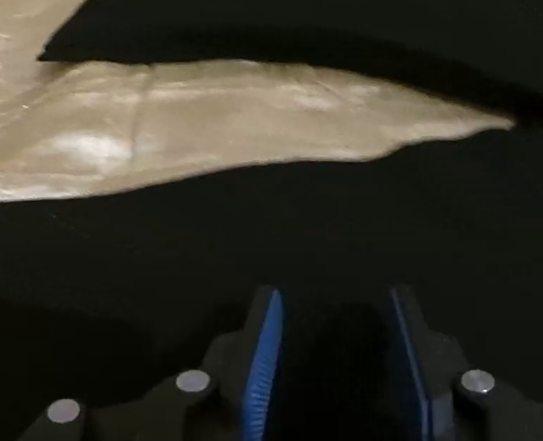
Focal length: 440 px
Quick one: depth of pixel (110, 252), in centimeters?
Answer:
Approx. 15.2 centimeters
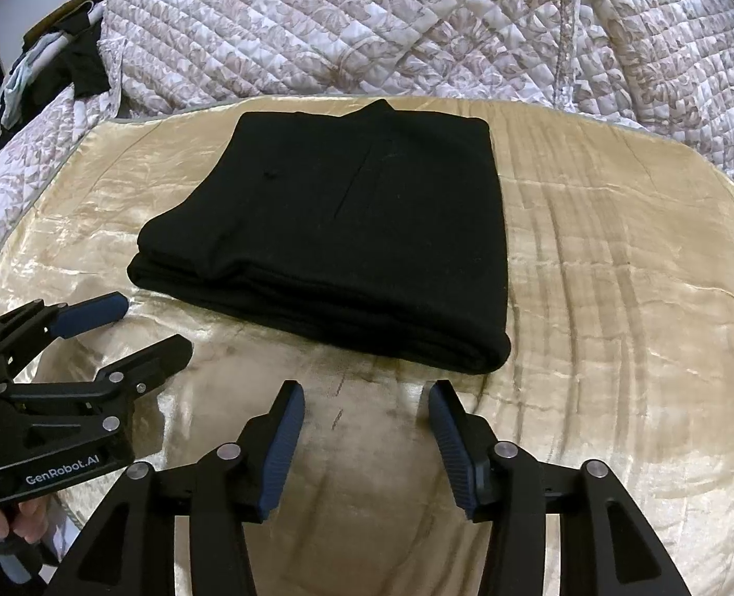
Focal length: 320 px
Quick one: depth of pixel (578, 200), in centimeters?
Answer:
Approx. 18.1 centimeters
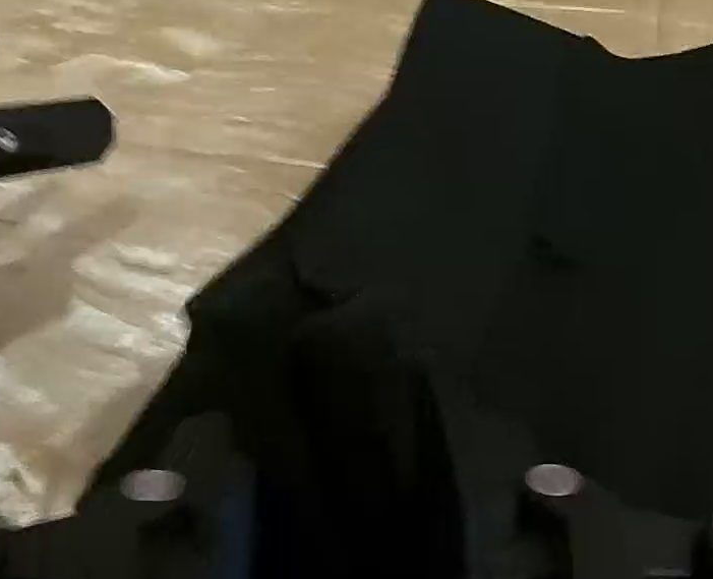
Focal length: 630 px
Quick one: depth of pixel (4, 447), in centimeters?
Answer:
Approx. 15.4 centimeters
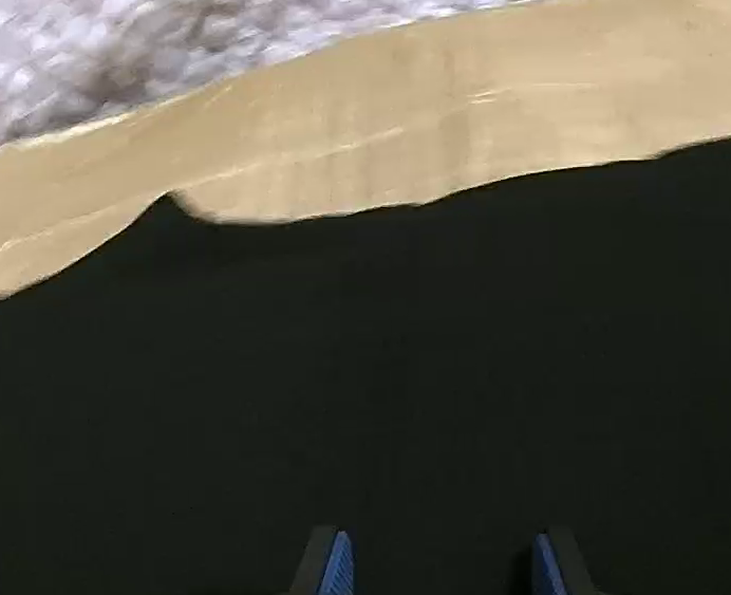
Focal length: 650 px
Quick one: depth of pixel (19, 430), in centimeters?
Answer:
Approx. 19.4 centimeters
